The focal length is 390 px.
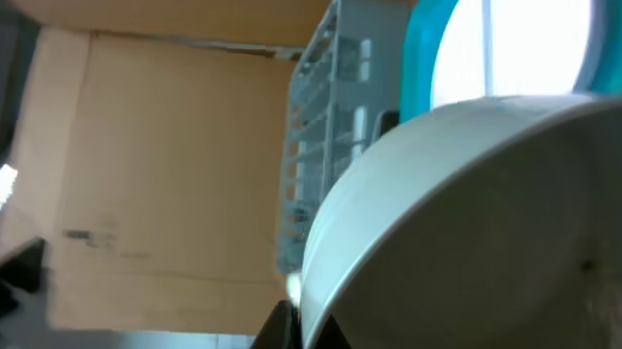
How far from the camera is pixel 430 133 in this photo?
0.271 ft

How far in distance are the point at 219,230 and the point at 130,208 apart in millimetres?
244

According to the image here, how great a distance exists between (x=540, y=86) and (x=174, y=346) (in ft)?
11.133

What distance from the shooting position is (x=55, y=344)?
9.602ft

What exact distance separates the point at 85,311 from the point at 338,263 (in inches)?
44.61

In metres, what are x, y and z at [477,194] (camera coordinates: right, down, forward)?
(0.051, 0.006, 0.122)

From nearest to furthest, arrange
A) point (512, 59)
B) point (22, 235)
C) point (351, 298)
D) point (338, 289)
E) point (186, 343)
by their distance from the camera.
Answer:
1. point (338, 289)
2. point (351, 298)
3. point (512, 59)
4. point (22, 235)
5. point (186, 343)

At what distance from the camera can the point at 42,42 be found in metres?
1.034

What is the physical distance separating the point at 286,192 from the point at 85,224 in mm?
538

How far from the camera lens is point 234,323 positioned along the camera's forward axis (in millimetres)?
1049

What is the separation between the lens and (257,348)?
6.8cm

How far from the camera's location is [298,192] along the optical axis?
1008mm

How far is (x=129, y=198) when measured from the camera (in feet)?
3.392

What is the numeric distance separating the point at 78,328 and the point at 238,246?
0.454m

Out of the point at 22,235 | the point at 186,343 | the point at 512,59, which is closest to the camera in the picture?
the point at 512,59

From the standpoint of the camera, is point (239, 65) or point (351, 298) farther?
point (239, 65)

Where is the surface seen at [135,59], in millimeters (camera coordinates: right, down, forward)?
(-493, -323, 1078)

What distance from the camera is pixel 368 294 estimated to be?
122 mm

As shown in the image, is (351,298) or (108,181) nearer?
(351,298)

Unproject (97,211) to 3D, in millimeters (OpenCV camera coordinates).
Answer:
(-567, 99, 1015)

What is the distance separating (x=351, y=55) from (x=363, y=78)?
0.036 meters

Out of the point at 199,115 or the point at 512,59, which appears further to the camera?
the point at 199,115

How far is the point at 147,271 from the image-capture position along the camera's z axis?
1020 mm
